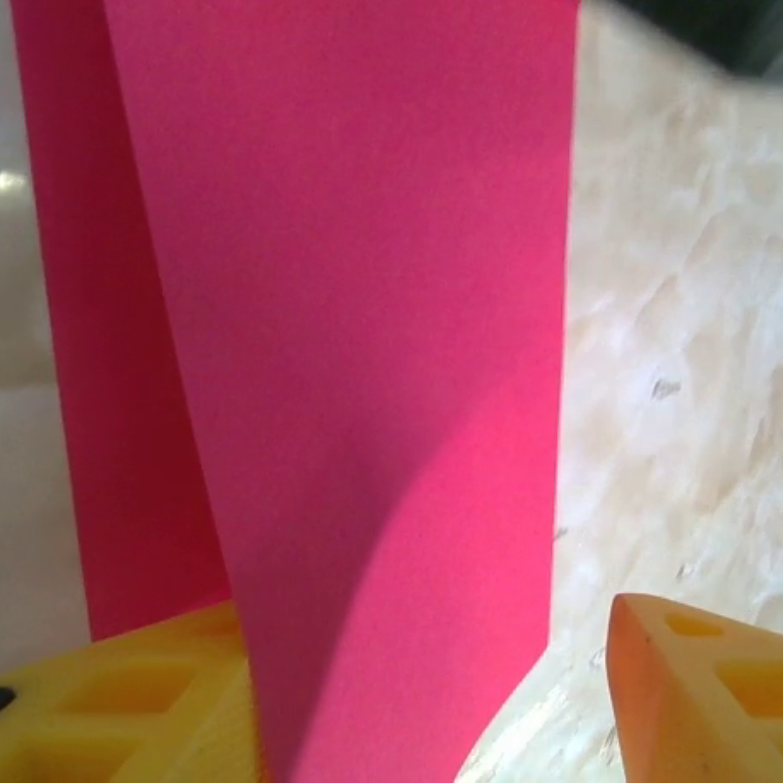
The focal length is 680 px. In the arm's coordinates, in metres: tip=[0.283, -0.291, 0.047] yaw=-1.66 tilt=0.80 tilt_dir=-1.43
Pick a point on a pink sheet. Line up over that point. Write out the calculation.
Pink sheet: at (349, 125)
Where the gripper would land: (340, 548)
Gap right in the picture ~ 0.008 m
Gap up in the picture ~ 0.068 m
Picture right, in the arm's axes = (cos(yaw), sin(yaw)) = (cos(-1.66), sin(-1.66)) = (-0.089, -0.996)
Picture up, in the arm's axes = (-sin(yaw), cos(yaw)) = (0.996, -0.089)
Move = gap right * picture right + gap up * picture up = 0.008 * (-0.089, -0.996) + 0.068 * (0.996, -0.089) = (0.067, -0.014) m
Goal = tip + move = (0.283, -0.291) + (0.067, -0.014) = (0.350, -0.305) m
Length of the move = sqrt(0.067**2 + (-0.014)**2) = 0.068 m
Lined up before moving (within 0.02 m)? 0.068 >= 0.02, so no
